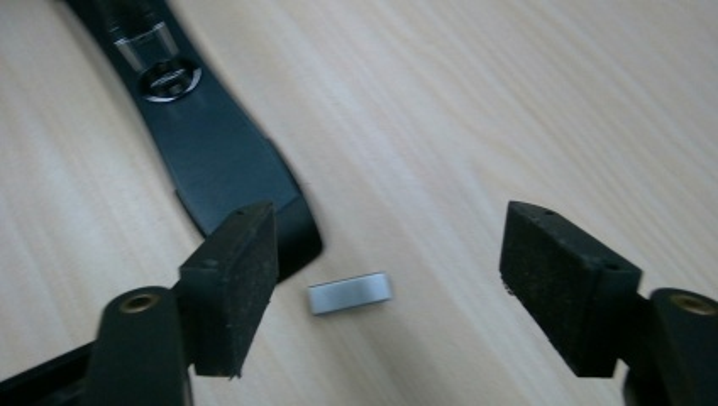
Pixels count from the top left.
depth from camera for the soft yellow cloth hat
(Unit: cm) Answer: soft yellow cloth hat not found
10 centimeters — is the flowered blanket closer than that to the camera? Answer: not in view
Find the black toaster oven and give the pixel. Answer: black toaster oven not visible
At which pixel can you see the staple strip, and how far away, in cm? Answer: (351, 293), 16.0 centimeters
